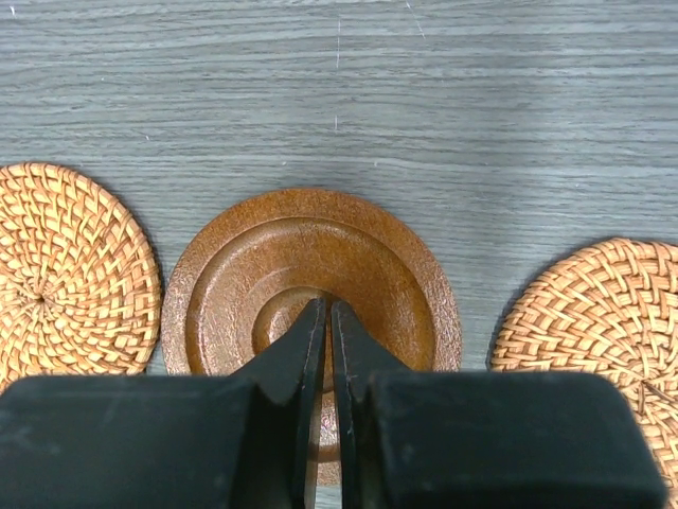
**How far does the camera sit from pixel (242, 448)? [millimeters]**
42 millimeters

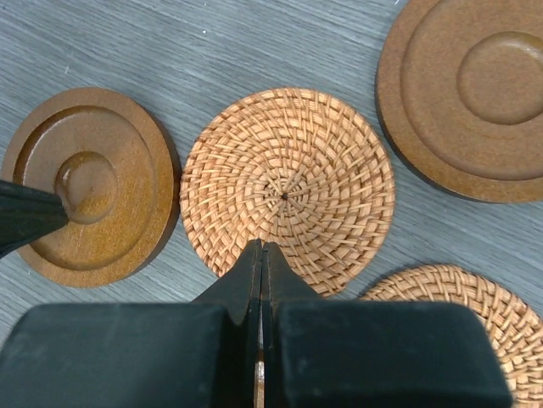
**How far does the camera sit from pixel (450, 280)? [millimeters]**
148 millimeters

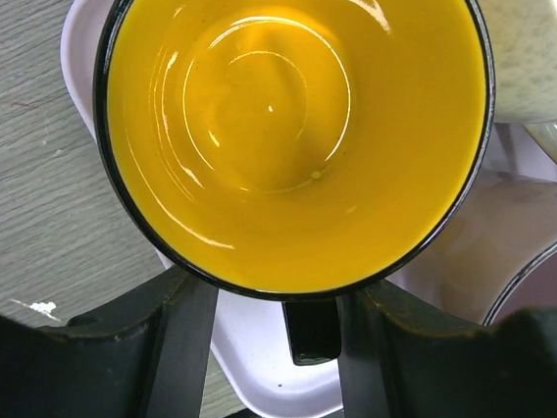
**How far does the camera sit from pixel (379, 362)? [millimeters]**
75 millimeters

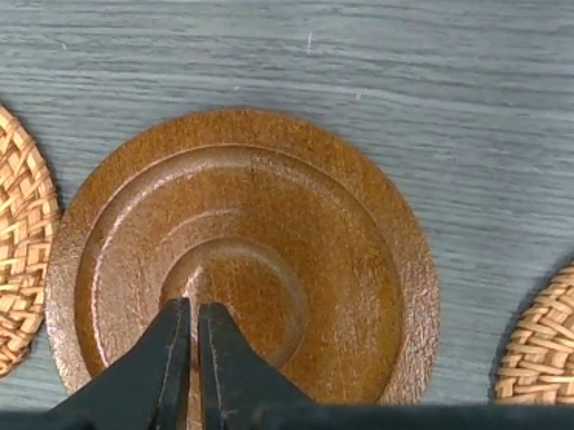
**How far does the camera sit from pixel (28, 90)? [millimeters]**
180 millimeters

